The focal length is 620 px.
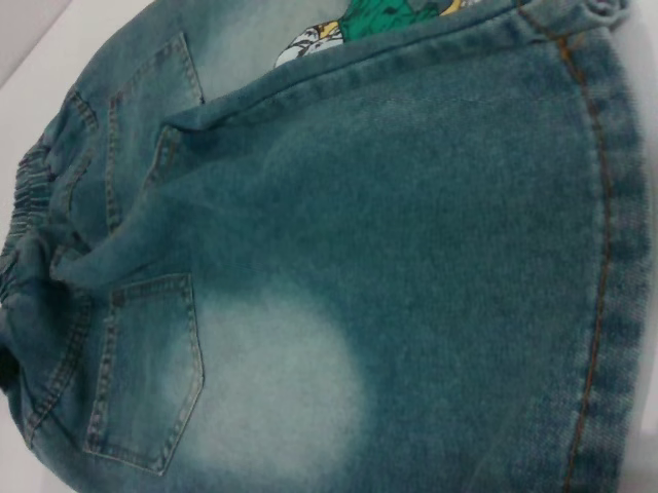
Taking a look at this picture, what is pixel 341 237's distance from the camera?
27.4 centimetres

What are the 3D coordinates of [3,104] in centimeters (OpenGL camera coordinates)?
(-40.8, 17.9, -76.5)

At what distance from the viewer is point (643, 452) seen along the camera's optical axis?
0.588 ft

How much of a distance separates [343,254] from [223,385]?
0.108 metres

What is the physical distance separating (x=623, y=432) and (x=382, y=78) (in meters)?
0.163

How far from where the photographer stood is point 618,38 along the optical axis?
199 mm

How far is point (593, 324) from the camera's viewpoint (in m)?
0.193

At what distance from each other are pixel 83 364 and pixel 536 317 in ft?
1.092

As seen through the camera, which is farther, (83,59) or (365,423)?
(83,59)

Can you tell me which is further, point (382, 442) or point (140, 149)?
point (140, 149)

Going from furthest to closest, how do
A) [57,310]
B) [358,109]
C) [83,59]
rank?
[83,59]
[57,310]
[358,109]

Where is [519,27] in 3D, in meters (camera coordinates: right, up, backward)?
(0.063, 0.078, -0.220)

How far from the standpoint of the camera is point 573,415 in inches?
7.66

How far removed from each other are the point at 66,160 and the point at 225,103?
263 mm

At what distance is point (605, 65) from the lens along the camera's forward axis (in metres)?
0.201

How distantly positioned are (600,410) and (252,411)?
6.84 inches

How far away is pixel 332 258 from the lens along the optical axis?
27.8cm

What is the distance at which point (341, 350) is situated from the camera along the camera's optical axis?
0.269 meters

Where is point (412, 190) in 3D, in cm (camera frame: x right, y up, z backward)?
(3.0, 2.4, -24.8)

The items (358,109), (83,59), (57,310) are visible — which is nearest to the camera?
(358,109)

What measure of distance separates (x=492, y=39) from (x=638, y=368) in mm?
124

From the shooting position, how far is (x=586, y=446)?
0.191 m

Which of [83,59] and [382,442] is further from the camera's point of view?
[83,59]
